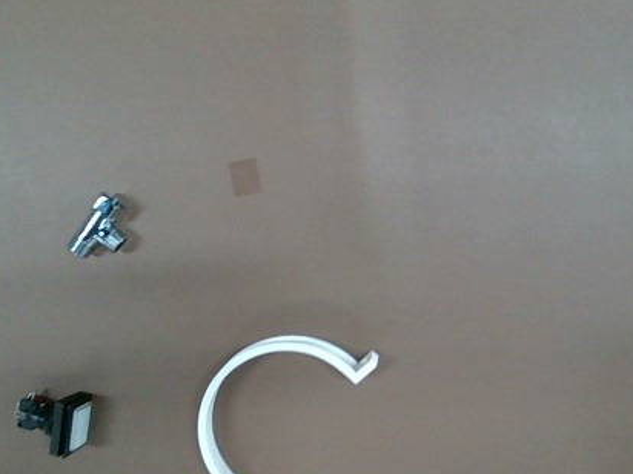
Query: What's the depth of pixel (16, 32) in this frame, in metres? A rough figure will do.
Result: It's 0.51 metres away.
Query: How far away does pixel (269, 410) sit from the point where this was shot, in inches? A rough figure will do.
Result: I'd say 21 inches.
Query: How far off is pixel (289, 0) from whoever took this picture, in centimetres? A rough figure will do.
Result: Its depth is about 50 centimetres.
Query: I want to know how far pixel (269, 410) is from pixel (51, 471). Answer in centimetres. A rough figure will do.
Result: About 21 centimetres apart.
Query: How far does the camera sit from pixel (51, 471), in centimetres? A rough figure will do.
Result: Roughly 54 centimetres from the viewpoint.
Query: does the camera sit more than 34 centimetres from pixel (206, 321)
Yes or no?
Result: yes
